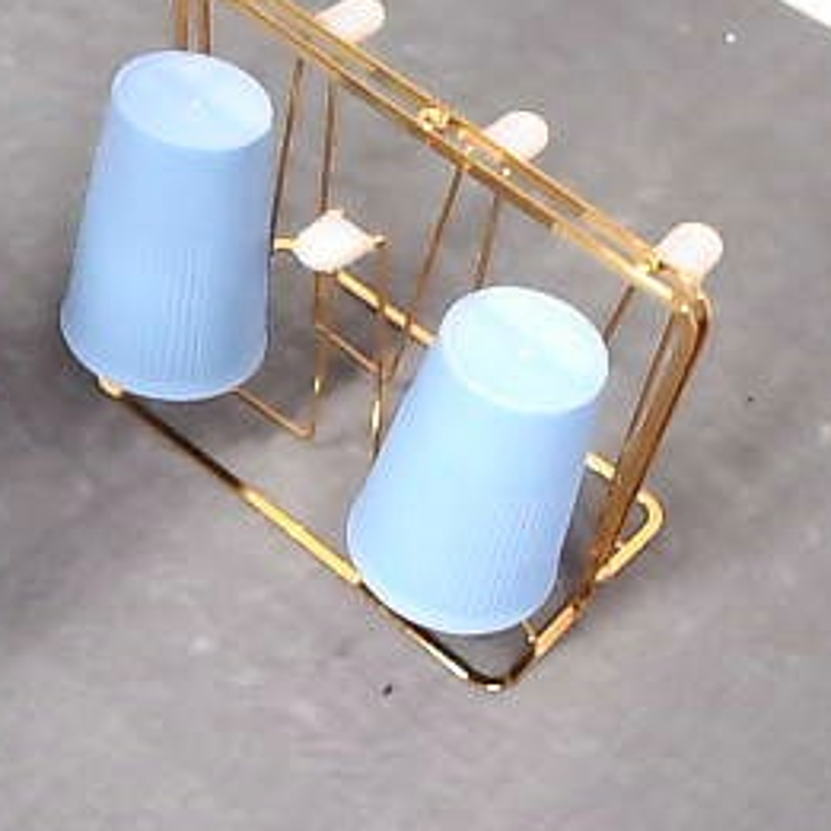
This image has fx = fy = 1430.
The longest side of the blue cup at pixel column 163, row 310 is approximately 122 millimetres.
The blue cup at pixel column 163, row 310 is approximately 66 millimetres in width.
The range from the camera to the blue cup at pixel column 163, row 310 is 518 millimetres.
